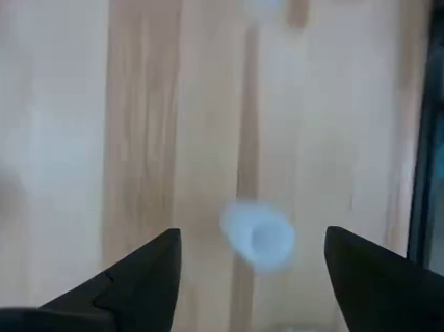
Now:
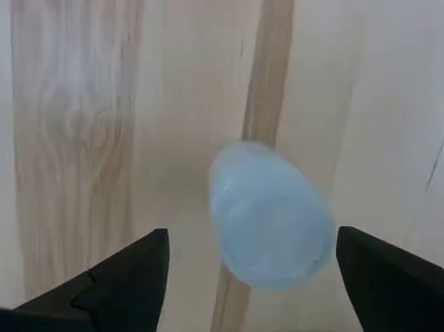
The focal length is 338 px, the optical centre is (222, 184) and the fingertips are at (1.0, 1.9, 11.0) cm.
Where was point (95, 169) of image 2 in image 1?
[149, 225]
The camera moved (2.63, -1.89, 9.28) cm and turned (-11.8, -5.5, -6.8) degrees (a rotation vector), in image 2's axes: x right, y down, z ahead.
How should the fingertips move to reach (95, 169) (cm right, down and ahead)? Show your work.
Same point in image 1: (149, 225)
Lens distortion: small
Without the rotation = (149, 225) rotated by (11.8, 5.5, 6.8) degrees = (182, 148)
Shift in x = 182 - 95 = 87 px
Pixels from centre = 182 - 222 = -40 px
Depth = (focal length * move right - pixels from centre * move ahead) / shift = (338 * 2.63 - (-40) * 9.28) / 87 = (888.94 - (-371.2)) / 87 = 1260.14 / 87 = 14.5 cm
Right of the camera = (x - centre x) * depth / focal length = (95 - 222) * 14.5 / 338 = -5.4 cm
Down from the camera = (y - centre y) * depth / focal length = (169 - 184) * 14.5 / 338 = -0.6 cm
From the fingertips = (right, down, depth) - fingertips = (-5.4, -0.6, 14.5) - (1.0, 1.9, 11.0) = (-6.4, -2.5, 3.5) cm
Would the fingertips close on that exact spot? no
